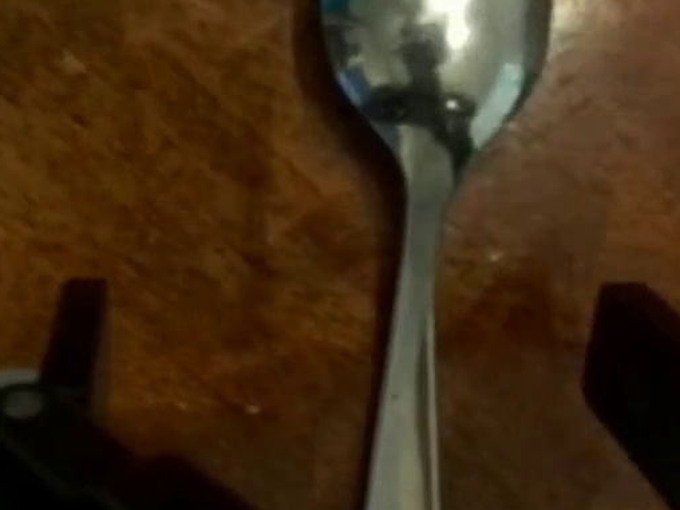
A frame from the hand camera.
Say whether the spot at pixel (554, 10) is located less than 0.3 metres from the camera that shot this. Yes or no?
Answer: yes
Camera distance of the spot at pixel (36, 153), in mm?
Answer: 167 millimetres
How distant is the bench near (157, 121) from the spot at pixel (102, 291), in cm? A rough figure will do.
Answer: 4 centimetres
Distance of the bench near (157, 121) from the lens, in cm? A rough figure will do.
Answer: 17 centimetres
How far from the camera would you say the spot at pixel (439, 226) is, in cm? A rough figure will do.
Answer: 18 centimetres
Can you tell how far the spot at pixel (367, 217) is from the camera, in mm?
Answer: 179 millimetres
